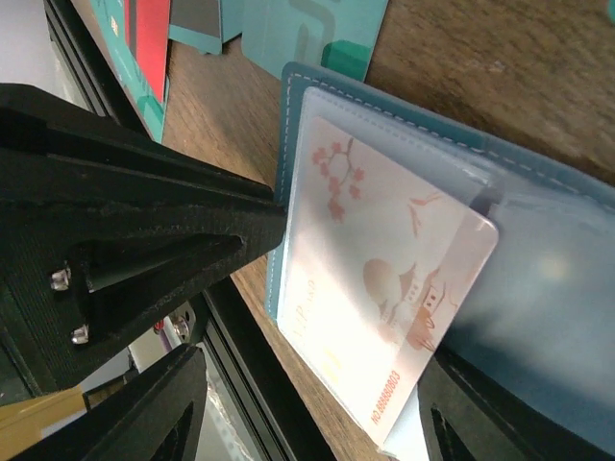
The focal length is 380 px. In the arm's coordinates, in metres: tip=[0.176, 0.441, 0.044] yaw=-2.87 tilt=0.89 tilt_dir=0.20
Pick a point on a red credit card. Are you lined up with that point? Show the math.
Red credit card: pixel (146, 16)
Where the gripper would land if lowered vertically: (358, 339)
Offset right in the image ≈ -0.155 m
Offset up in the image ≈ 0.097 m
Image right, in the arm's axes = (cos(yaw), sin(yaw)) = (cos(-2.87), sin(-2.87)) = (-0.963, -0.268)
Image up, in the arm's axes = (-sin(yaw), cos(yaw)) = (0.268, -0.963)
Move = offset right × image right + offset up × image up = -0.155 × (-0.963, -0.268) + 0.097 × (0.268, -0.963) = (0.175, -0.052) m
Target = tip + move = (0.176, 0.441) + (0.175, -0.052) = (0.351, 0.389) m
Length of the move = √(0.175² + (-0.052)²) = 0.183 m
Lined up (within 0.02 m)? 0.183 ≥ 0.02, so no
